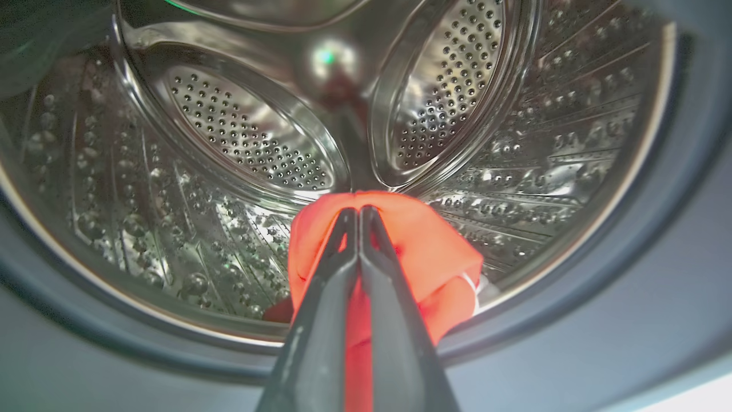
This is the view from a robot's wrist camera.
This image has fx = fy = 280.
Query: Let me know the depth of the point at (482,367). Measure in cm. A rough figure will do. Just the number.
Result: 21
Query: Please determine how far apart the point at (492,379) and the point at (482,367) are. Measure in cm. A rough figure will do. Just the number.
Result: 1
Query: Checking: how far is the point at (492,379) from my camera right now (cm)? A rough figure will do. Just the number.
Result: 20
